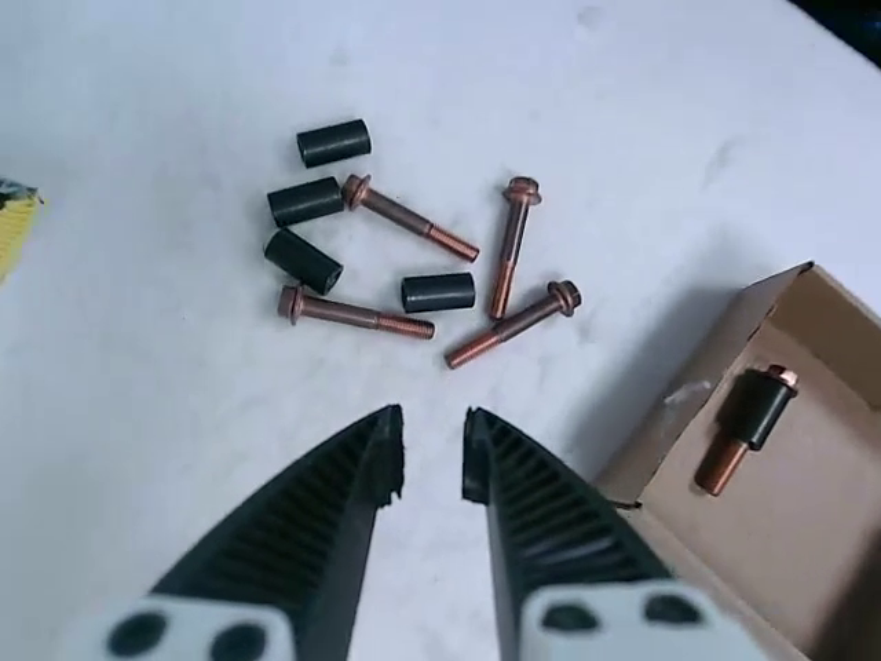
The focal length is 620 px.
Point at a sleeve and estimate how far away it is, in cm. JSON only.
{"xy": [438, 292], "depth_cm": 30.0}
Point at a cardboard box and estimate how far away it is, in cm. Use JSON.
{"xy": [840, 537], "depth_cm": 31.6}
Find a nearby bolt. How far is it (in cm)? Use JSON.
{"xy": [512, 318], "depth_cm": 30.9}
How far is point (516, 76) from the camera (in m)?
0.347
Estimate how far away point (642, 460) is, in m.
0.276
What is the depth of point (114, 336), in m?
0.292
